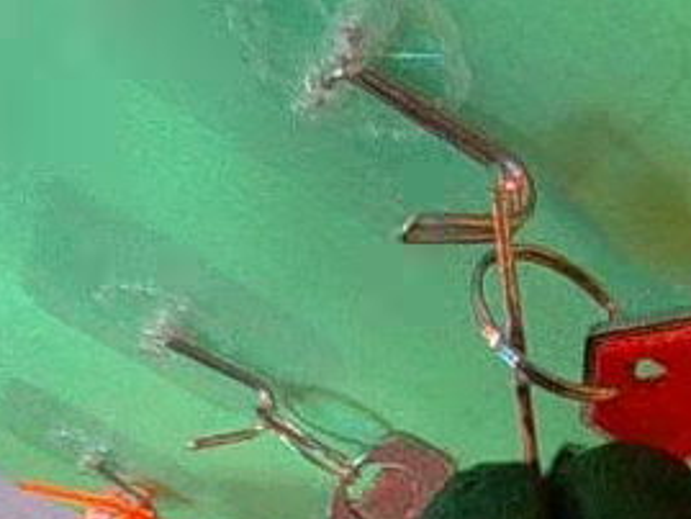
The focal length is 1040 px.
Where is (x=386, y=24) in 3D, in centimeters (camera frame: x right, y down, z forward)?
(0.5, -2.7, 12.3)

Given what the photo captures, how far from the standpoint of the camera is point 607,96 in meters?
0.12

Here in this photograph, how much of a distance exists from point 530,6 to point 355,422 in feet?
0.40

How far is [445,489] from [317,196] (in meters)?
0.08

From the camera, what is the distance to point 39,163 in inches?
7.47

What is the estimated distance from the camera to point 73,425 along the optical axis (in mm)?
294

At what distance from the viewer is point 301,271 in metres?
0.18

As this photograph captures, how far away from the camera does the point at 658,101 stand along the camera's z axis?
113 mm

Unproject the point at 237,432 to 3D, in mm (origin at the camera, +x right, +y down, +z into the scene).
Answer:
(-24, 40, 238)

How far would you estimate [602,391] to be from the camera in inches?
4.09

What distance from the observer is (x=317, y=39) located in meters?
0.13

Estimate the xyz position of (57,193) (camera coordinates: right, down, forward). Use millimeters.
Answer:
(-52, -11, 196)

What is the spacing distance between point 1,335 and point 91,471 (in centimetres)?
7.4

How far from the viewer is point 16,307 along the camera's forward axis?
0.24 metres

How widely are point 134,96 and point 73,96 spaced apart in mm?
14

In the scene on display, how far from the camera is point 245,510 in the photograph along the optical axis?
0.29 m
